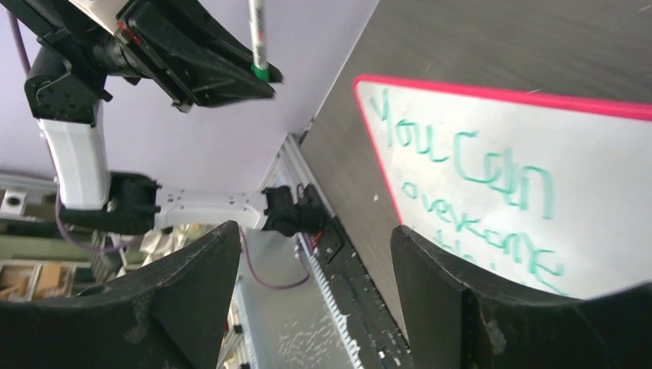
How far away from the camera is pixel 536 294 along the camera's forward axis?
69mm

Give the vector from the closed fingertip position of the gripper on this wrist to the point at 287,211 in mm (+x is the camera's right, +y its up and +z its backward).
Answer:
(-64, -27, -502)

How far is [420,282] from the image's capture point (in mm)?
107

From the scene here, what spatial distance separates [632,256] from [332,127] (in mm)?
626

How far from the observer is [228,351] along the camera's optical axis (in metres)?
1.00

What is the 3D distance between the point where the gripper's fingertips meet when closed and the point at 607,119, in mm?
157

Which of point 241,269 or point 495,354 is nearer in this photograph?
point 495,354

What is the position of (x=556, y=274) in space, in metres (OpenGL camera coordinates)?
(0.186, -0.068, -0.262)

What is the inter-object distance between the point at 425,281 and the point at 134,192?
551mm

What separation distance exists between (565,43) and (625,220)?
0.31 metres

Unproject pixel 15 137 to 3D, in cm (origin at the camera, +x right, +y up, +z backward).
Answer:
(-64.9, 10.8, -69.9)

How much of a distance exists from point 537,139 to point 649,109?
0.06 meters

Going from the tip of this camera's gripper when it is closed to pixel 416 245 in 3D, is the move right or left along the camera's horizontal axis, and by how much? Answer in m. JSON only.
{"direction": "right", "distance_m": 0.035}

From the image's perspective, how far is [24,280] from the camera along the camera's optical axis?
3558mm

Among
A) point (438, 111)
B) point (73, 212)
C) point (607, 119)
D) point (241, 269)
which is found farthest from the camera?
point (241, 269)

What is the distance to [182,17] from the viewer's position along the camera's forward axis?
0.28m

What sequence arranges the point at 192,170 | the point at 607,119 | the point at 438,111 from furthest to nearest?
1. the point at 192,170
2. the point at 438,111
3. the point at 607,119

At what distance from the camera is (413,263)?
113 millimetres

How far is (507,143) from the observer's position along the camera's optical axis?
0.23 metres

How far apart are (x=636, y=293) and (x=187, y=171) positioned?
3.155 feet

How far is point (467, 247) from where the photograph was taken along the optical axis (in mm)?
361

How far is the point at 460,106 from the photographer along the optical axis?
24.9 cm

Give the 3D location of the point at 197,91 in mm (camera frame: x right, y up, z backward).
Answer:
(-118, 92, -314)

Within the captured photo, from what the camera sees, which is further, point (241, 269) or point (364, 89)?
point (241, 269)

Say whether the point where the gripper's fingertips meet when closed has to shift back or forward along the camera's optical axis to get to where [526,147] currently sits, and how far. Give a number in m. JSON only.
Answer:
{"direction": "forward", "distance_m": 0.069}

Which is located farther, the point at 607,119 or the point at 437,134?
the point at 437,134

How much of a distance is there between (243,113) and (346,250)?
17.70 inches
